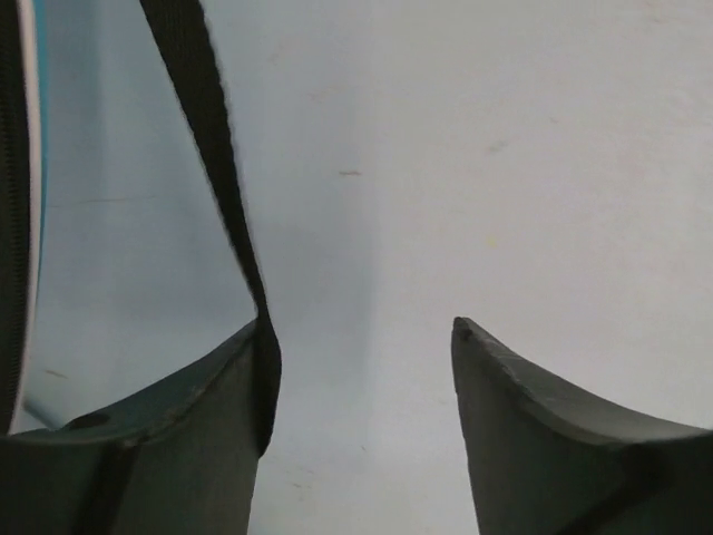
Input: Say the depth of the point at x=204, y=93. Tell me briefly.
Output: Looks like 9.7 inches.
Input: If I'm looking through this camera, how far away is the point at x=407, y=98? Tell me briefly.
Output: 8.6 inches, roughly.
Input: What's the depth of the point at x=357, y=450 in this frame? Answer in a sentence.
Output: It's roughly 10.7 inches from the lens.
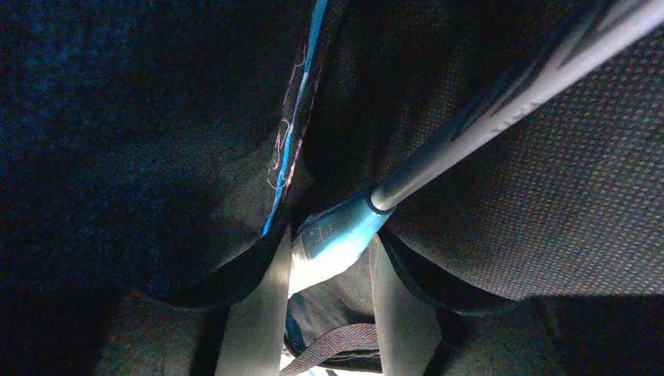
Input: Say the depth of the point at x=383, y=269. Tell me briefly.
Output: Looks like 4.1 inches.
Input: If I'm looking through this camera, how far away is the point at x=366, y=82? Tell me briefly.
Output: 4.4 inches, roughly.
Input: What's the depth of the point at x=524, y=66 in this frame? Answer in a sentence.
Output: It's roughly 2.5 inches from the lens.
